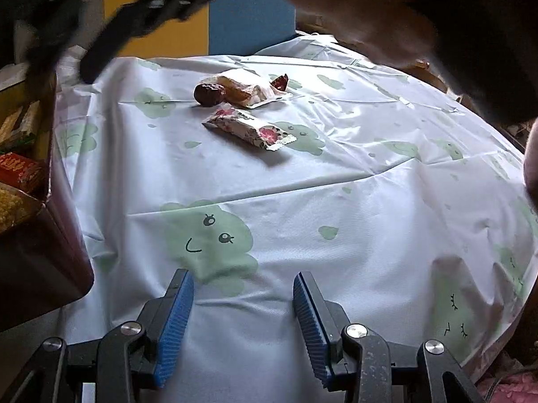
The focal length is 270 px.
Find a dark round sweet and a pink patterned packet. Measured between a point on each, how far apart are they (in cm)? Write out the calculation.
Dark round sweet: pixel (208, 93), depth: about 26.3 cm
Pink patterned packet: pixel (249, 129), depth: about 21.8 cm
Difference in the image plane: about 6.7 cm
Depth difference = 26.3 - 21.8 = 4.5 cm
Distance = sqrt(difference in the image plane^2 + depth difference^2) = sqrt(6.7^2 + 4.5^2) = 8.1 cm
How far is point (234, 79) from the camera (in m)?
0.29
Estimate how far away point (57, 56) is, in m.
0.09
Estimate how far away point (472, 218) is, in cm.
18.5
